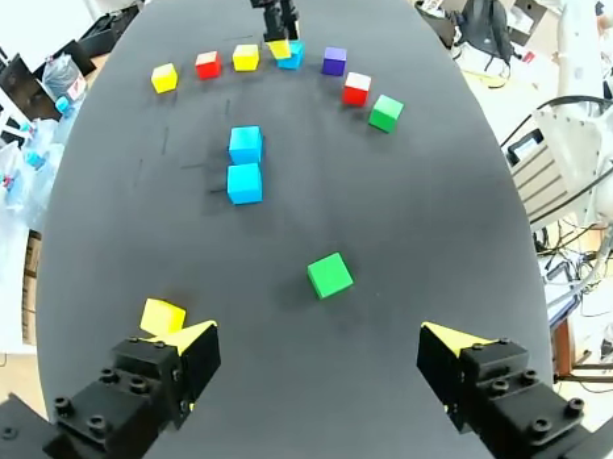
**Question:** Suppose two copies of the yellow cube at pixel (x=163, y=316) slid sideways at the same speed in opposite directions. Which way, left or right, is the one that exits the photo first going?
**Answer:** Left

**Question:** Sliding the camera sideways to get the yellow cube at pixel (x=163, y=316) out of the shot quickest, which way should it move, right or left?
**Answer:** Right

